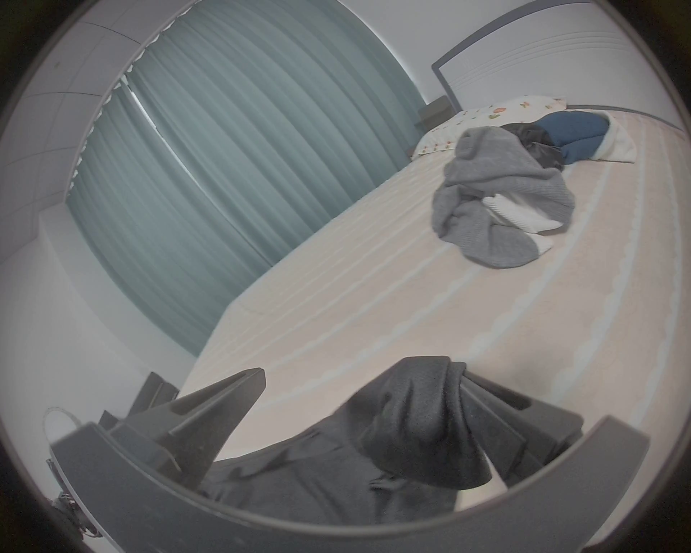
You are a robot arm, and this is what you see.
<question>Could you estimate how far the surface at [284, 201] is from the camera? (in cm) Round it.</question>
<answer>Roughly 122 cm from the viewpoint.</answer>
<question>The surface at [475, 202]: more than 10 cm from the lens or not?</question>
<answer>Yes</answer>
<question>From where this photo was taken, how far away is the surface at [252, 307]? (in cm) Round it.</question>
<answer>About 71 cm from the camera.</answer>
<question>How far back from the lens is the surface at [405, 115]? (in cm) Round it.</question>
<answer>Looks like 108 cm.</answer>
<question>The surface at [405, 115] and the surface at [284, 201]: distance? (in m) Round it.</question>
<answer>~1.11 m</answer>
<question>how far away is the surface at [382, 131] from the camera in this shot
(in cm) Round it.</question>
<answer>Estimated at 109 cm.</answer>
